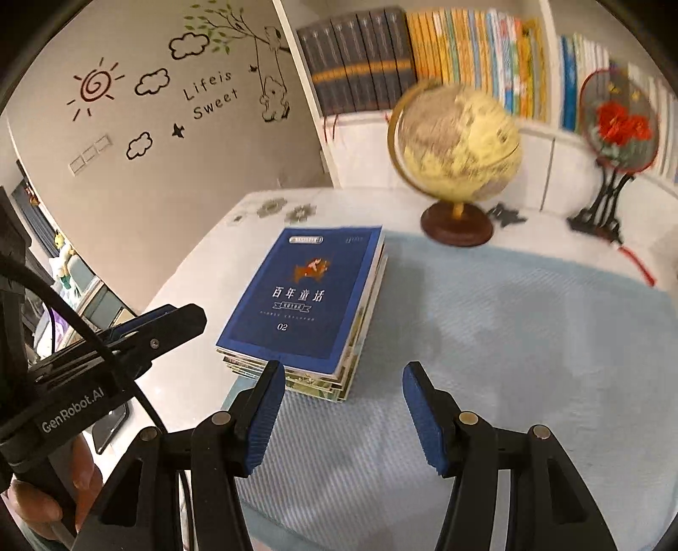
Query: Am I right that pixel (x=266, y=497) is closer to the camera than pixel (x=129, y=194), or not? Reply YES or NO.
Result: YES
Query: distance pixel (x=129, y=194) and pixel (x=266, y=497)
Result: 1454 millimeters
Query: Say the depth of pixel (x=301, y=410).
Result: 286 millimeters or so.
Query: What's the range from the camera to pixel (x=418, y=307)?
Result: It's 336 millimeters away.
Query: How far away from the viewer does pixel (x=160, y=231) sit?
Result: It's 1178 millimeters away.
Query: In this picture, how far from the camera is pixel (x=361, y=482)?
Result: Roughly 220 millimeters from the viewpoint.
Query: If I'm looking through this camera, how far away is pixel (x=523, y=439)?
Result: Close to 64 millimeters.
Query: how far pixel (x=418, y=307) from pixel (x=301, y=410)
Result: 197 millimeters
